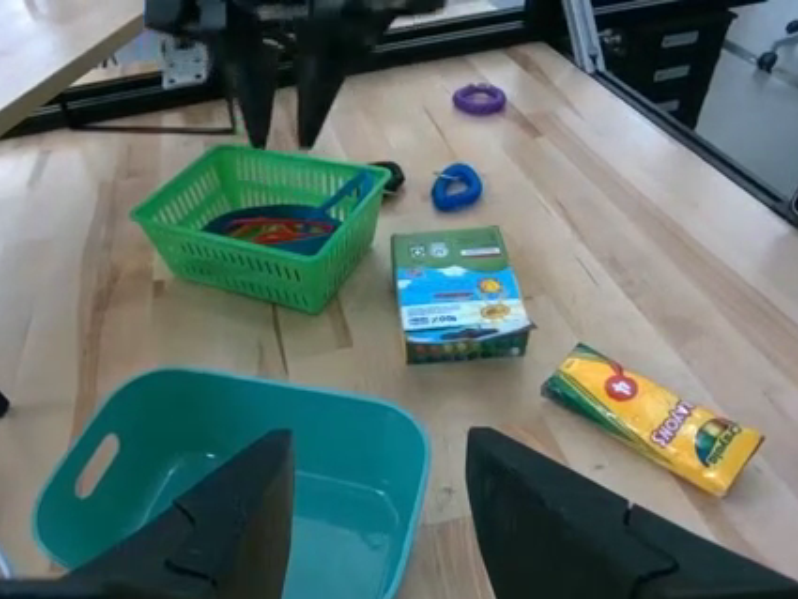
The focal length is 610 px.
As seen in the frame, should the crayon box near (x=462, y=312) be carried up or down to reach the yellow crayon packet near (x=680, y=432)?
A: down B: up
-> A: down
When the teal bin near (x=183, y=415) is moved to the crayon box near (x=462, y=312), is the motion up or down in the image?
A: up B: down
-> A: up
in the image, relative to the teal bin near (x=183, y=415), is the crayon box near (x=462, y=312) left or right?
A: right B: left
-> A: right
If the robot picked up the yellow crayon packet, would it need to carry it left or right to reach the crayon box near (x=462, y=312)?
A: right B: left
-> B: left
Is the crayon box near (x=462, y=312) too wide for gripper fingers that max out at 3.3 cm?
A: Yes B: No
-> A: Yes
